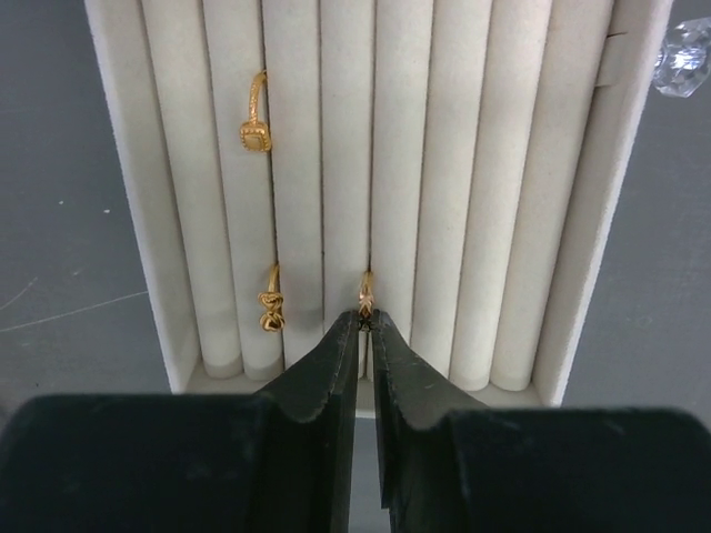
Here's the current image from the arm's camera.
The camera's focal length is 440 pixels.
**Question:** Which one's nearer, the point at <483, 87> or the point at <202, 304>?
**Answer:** The point at <483, 87> is closer.

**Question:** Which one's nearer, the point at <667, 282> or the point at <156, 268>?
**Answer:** The point at <156, 268> is closer.

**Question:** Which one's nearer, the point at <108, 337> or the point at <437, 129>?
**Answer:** The point at <437, 129> is closer.

